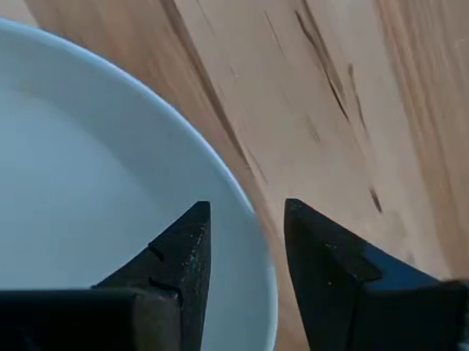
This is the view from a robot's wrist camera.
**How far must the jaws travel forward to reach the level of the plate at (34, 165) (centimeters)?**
2.6 cm.

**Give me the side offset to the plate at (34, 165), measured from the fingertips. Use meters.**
0.078 m left.

